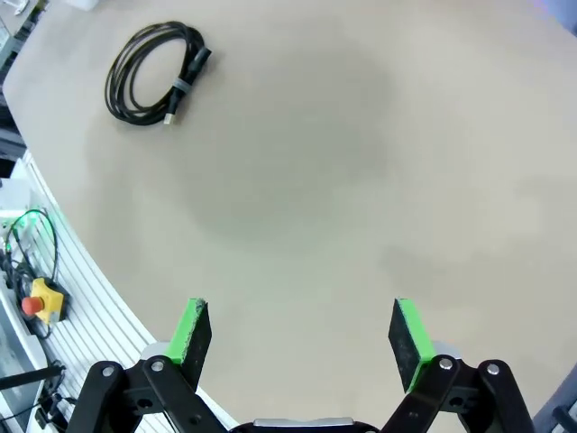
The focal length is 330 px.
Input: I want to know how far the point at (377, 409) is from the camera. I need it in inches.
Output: approx. 10.8 inches
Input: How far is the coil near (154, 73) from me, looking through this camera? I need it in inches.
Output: approx. 14.9 inches
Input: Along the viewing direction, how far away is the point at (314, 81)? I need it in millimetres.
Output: approx. 316 millimetres
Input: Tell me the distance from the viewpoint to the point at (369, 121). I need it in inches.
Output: approx. 11.7 inches
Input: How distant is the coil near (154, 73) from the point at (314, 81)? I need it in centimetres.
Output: approx. 22.3 centimetres
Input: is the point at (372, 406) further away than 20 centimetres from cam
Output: yes
